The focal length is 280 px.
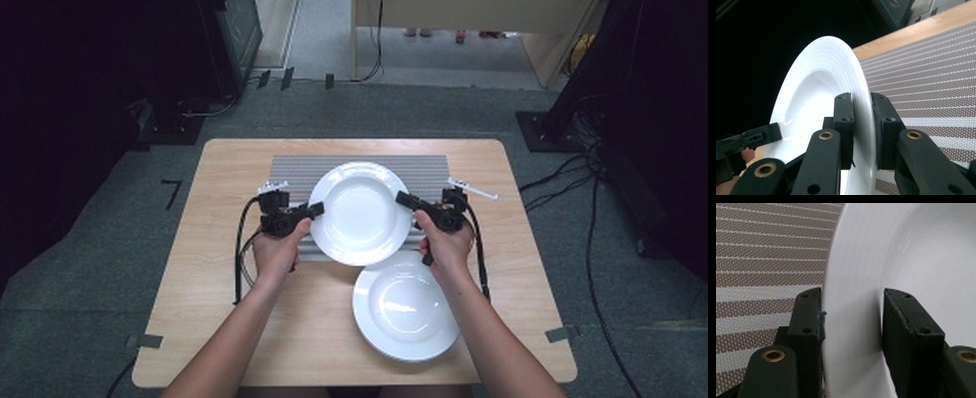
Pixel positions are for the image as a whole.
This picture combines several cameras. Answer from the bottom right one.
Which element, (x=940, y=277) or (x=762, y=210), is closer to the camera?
(x=940, y=277)

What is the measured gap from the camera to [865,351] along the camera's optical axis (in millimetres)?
94

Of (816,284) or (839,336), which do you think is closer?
(839,336)

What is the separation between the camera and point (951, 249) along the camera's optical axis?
0.164 meters

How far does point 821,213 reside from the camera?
0.919 feet

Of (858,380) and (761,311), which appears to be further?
(761,311)

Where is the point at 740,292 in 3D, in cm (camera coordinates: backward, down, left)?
(-18.5, -0.6, 7.2)

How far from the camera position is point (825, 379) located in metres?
0.087

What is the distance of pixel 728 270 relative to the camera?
0.188 m

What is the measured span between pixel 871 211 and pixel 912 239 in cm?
4.4

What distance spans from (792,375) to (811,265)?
0.584 ft

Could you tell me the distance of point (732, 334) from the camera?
16.7cm

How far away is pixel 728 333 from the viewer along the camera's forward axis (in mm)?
166

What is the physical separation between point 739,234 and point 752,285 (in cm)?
4.8

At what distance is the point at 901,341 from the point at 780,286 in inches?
5.57

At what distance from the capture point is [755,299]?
0.188 meters

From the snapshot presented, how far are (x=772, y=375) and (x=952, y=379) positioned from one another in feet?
0.135

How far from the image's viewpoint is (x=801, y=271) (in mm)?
224

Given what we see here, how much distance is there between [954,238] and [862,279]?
3.72 inches

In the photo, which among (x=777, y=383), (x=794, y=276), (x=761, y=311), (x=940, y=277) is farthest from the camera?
(x=794, y=276)

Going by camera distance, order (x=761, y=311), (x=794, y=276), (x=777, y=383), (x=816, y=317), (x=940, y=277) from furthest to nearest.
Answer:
1. (x=794, y=276)
2. (x=761, y=311)
3. (x=940, y=277)
4. (x=816, y=317)
5. (x=777, y=383)

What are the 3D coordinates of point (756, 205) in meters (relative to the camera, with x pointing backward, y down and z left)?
(-0.237, -0.083, 0.079)

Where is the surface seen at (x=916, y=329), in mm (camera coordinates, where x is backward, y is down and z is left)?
(-75, 8, -19)
